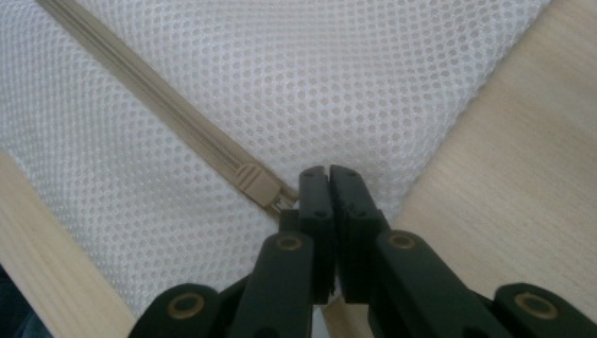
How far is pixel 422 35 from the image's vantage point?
4.91 inches

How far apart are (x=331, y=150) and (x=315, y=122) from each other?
0.01 metres

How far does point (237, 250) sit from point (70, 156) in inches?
3.44

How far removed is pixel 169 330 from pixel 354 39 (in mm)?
102

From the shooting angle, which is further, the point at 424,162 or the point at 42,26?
the point at 42,26

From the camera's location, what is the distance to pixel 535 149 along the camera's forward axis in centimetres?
11.3

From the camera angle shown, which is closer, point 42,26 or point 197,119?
point 197,119

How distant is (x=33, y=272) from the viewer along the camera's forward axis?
14.6 cm

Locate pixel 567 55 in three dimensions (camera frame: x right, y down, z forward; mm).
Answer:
(100, -42, 116)

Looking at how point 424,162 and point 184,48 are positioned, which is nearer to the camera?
point 424,162

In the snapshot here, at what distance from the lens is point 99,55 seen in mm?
148

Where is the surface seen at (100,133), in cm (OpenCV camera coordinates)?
(-8.2, -1.5, 12.9)

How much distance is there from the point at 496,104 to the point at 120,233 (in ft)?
0.50

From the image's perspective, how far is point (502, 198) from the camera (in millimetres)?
113

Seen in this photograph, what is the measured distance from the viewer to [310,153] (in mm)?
110

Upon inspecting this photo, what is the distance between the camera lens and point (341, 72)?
0.10m

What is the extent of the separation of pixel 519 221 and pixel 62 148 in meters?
0.18

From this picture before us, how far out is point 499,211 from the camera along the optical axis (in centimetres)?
11.3

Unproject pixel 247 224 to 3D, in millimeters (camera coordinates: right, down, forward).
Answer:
(-17, 19, 107)

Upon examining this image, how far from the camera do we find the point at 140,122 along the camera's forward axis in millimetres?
127

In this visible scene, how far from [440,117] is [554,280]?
0.07m
